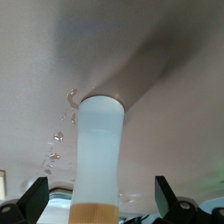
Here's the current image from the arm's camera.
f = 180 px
<question>Find the left/right offset of the bottle at (98, 159) relative to the tips of the gripper. Answer in centimeters.</question>
<answer>0.7 centimeters left</answer>
<question>Would the bottle at (98, 159) remain out ahead of the end effector after it moves 8 centimeters forward?
(1) Yes
(2) No</question>
<answer>2</answer>
